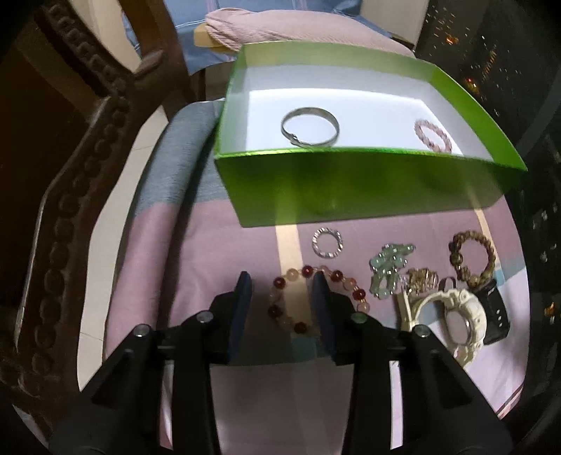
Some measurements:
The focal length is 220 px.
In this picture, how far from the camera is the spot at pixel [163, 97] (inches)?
5.7 in
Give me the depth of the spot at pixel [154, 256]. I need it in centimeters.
11.4 cm
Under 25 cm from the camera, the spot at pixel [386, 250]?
yes
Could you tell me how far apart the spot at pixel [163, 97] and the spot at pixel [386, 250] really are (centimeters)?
22.2 cm
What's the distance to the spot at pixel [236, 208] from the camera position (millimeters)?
131 mm
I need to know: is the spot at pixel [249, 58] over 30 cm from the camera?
no
